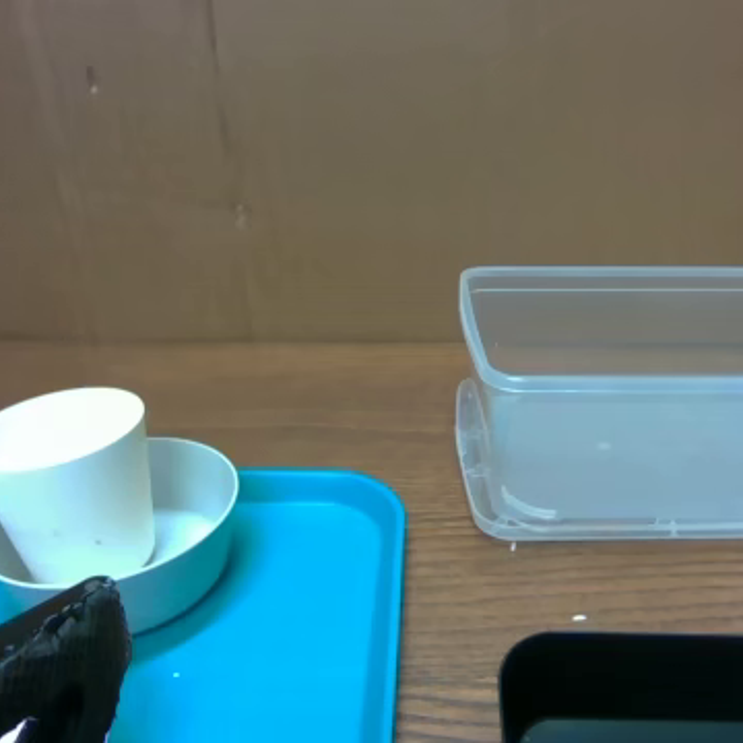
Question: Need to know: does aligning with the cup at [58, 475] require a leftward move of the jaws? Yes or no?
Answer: yes

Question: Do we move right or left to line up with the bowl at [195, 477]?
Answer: left

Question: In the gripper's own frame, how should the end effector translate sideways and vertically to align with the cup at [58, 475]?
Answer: left: 7 in and down: 4 in

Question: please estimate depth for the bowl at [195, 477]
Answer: approx. 15 in

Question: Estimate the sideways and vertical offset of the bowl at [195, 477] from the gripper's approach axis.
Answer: left: 6 in and down: 6 in

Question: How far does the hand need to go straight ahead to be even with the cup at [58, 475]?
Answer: approx. 7 in

